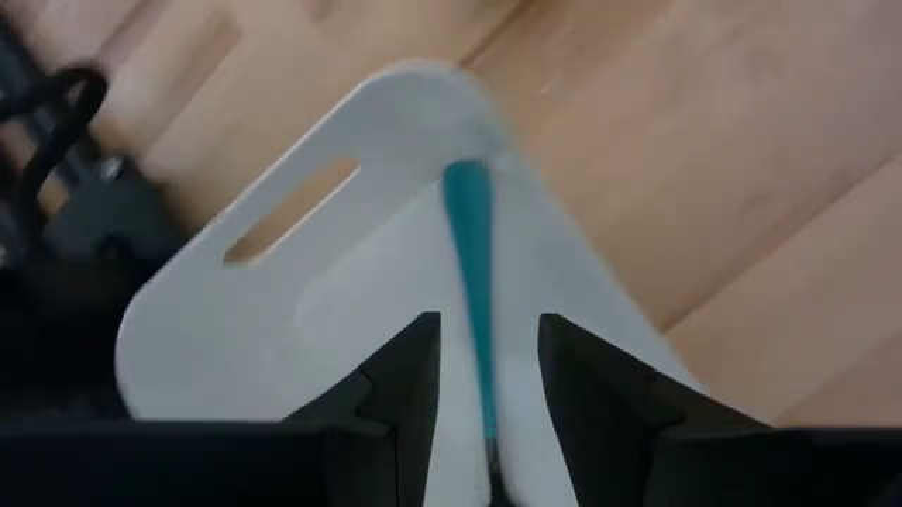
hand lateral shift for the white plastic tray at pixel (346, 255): Left by 5.9 cm
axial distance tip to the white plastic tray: 9.5 cm
